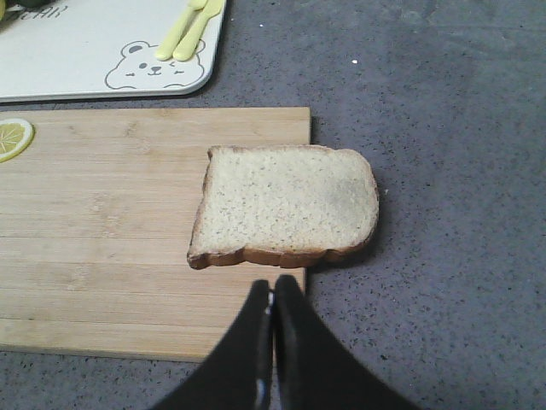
From the camera's view, to catch the bread @ x=281, y=205 before it topples sideways into the lemon slice @ x=15, y=130, put the support on its right or left side?
left

Counting the bread @ x=281, y=205 and the lemon slice @ x=15, y=130, how many lie further right in the image than the lemon slice @ x=15, y=130: one or none?
one

Suppose a haze effect is added that grows stronger toward the top of the picture; which of the bread @ x=281, y=205 or the lemon slice @ x=15, y=130 looks hazier?
the lemon slice

